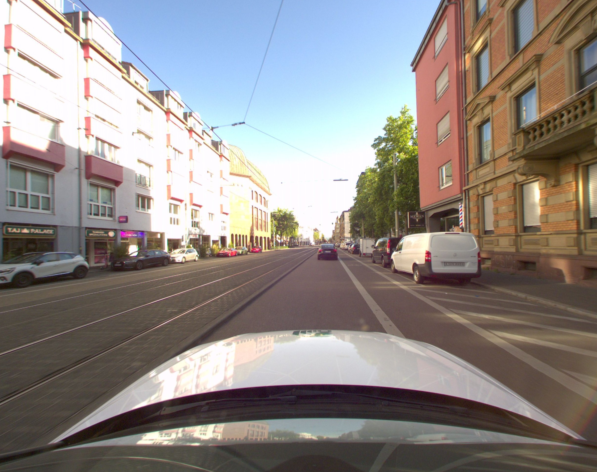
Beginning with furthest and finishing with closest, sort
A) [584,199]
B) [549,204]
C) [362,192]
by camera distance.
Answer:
1. [362,192]
2. [549,204]
3. [584,199]

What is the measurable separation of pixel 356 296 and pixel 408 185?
74.3 feet

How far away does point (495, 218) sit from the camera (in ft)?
35.5

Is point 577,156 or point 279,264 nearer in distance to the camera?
point 577,156

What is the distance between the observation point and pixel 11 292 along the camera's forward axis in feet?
34.2

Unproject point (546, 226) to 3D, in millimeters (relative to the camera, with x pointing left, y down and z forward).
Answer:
(-8993, -330, 8235)

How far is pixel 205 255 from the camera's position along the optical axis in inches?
1271

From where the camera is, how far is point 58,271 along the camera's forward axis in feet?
43.5

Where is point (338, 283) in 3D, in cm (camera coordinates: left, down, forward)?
(-152, 180, 896)

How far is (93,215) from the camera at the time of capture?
18198 mm

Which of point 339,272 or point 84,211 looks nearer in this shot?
point 339,272

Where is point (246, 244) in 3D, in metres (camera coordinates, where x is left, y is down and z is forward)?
(10.82, 1.87, 50.46)

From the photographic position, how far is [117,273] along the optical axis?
17118 mm

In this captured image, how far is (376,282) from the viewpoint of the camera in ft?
29.7

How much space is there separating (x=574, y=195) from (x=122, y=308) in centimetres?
1351

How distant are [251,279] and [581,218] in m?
11.6

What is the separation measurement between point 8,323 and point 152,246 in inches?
992

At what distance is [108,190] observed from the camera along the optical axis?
1947cm

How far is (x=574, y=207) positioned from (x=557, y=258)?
1.73 meters

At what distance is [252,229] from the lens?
54797mm

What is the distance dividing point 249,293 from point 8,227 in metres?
15.5

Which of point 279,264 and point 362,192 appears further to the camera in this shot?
point 362,192

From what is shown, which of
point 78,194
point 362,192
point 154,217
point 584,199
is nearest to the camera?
point 584,199
